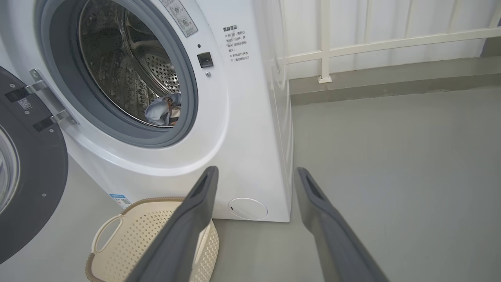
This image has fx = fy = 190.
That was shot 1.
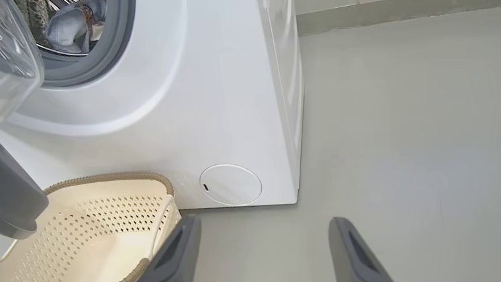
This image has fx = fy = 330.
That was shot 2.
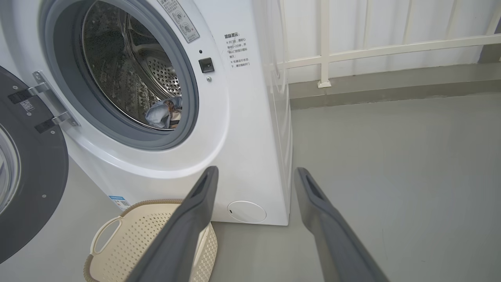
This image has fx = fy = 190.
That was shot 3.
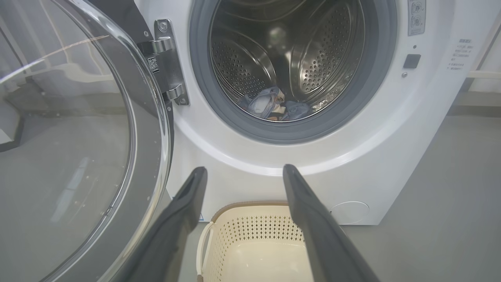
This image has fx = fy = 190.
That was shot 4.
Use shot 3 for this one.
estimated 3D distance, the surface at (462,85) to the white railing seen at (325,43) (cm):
67.8
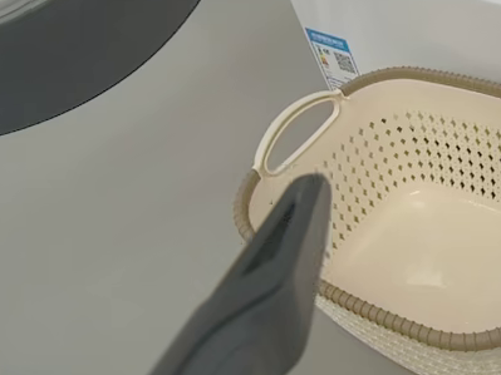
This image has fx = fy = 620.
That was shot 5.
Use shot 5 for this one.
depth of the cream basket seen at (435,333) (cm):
35.3
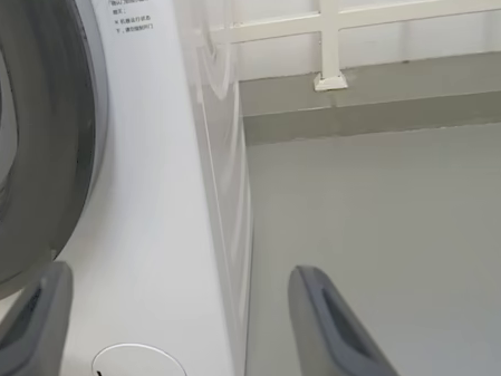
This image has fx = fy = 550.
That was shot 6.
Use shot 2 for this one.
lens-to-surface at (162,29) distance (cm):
40.2
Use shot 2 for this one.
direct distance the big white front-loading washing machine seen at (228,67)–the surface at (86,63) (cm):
20.1
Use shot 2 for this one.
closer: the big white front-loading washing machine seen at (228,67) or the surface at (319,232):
big white front-loading washing machine seen at (228,67)
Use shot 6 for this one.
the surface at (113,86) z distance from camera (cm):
42.4
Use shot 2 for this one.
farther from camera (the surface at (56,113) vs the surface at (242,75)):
surface at (56,113)
